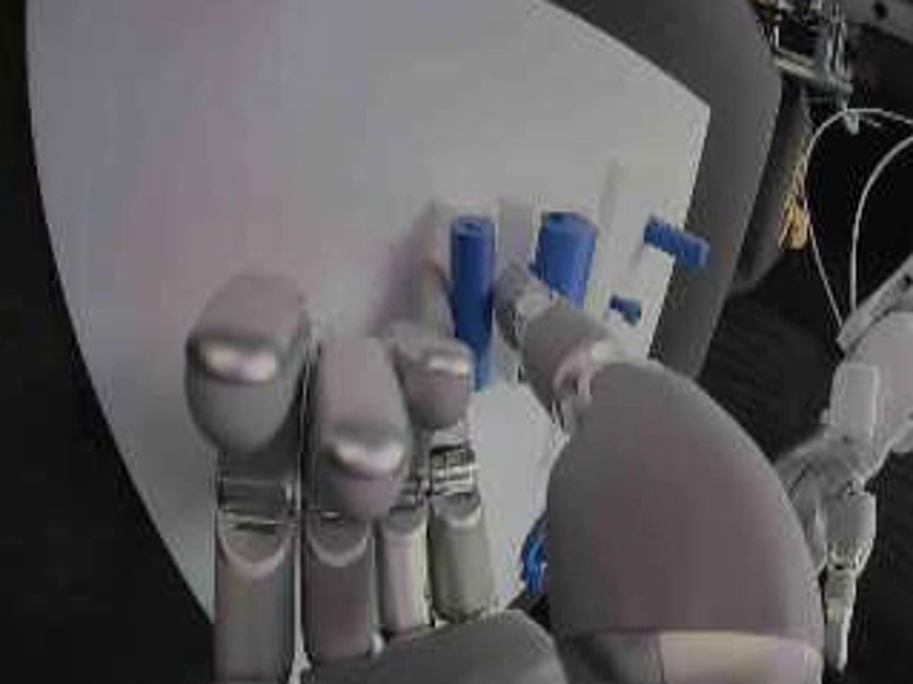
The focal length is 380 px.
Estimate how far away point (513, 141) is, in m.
0.135
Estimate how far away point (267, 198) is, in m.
0.085
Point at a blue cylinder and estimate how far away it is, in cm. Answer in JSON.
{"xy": [562, 259], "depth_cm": 13.5}
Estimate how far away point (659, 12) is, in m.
0.166
